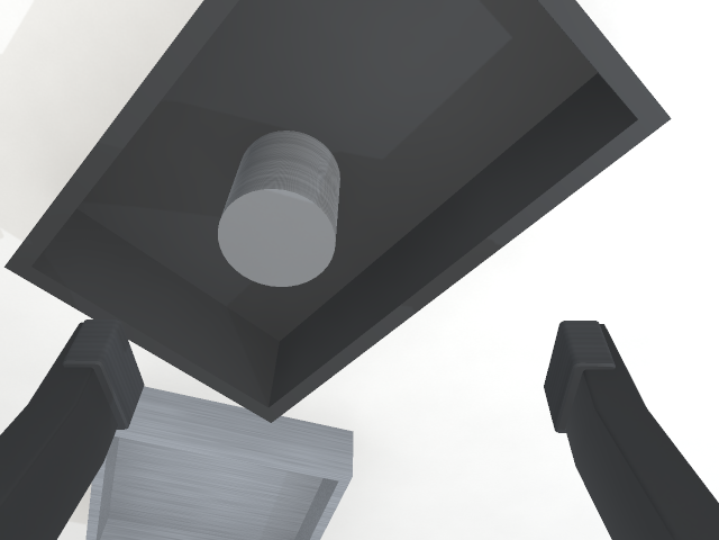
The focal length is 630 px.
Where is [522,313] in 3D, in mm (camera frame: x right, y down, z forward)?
(58, 15, 221)

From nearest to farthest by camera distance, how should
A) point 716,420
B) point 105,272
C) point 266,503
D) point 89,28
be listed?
point 89,28 < point 105,272 < point 716,420 < point 266,503

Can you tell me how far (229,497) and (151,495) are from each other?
35 millimetres

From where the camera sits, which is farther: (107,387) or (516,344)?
(516,344)

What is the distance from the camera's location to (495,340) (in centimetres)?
22.9

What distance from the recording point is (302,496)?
28.3 cm

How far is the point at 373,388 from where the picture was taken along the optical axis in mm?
245

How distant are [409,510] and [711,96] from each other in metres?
0.21

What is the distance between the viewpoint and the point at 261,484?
277 millimetres

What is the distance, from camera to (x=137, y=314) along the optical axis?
185 millimetres

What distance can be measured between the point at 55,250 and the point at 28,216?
31mm

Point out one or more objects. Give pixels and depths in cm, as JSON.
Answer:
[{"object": "tray", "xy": [402, 137], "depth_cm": 17.9}, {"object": "cylinder", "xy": [282, 210], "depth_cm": 15.4}]

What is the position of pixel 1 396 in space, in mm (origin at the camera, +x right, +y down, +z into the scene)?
(-143, 50, 250)

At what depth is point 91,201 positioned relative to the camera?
19.2 cm

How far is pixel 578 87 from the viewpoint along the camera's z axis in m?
0.17

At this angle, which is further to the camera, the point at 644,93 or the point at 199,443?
the point at 199,443

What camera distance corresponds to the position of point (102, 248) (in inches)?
7.54

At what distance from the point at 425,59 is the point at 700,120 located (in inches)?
3.21
